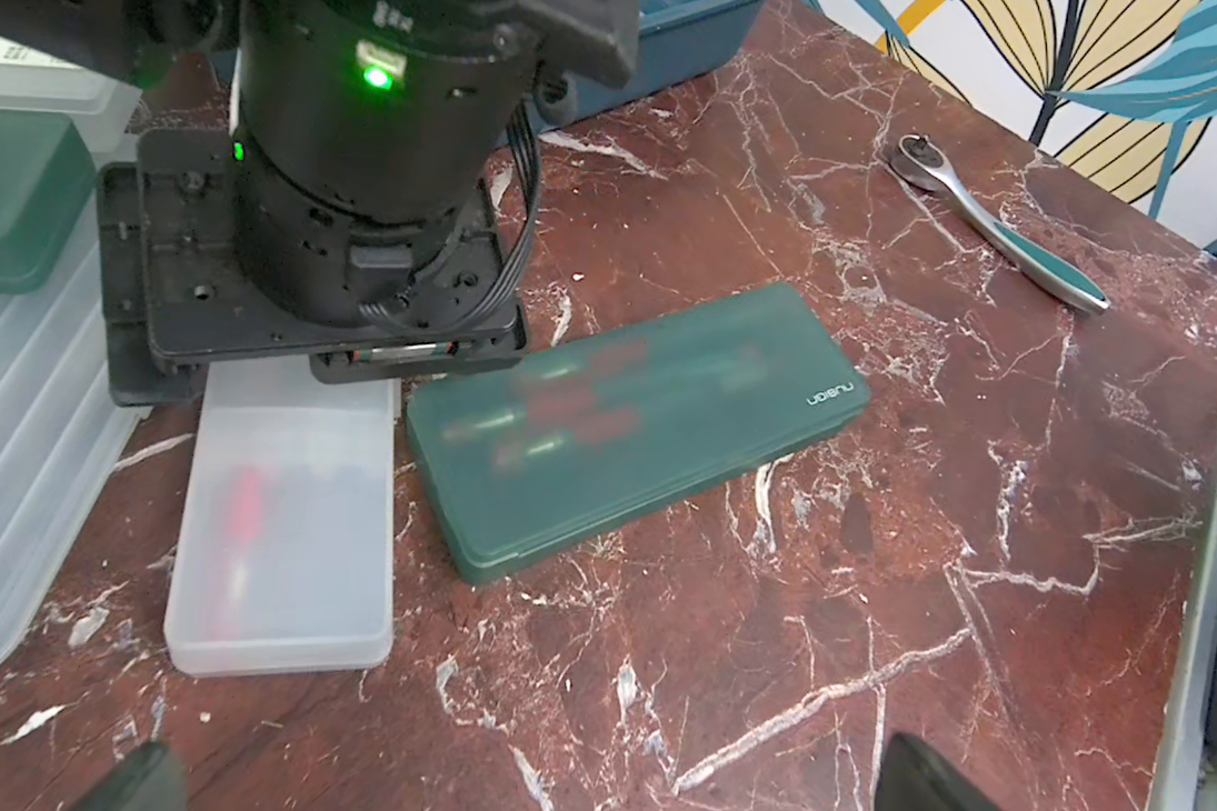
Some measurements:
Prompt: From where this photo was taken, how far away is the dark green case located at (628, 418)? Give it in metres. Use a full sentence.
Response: The z-distance from the camera to the dark green case located at (628, 418) is 0.303 m.

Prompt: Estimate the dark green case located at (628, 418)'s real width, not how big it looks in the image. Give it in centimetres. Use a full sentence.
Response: The real-world width of the dark green case located at (628, 418) is close to 7.2 cm.

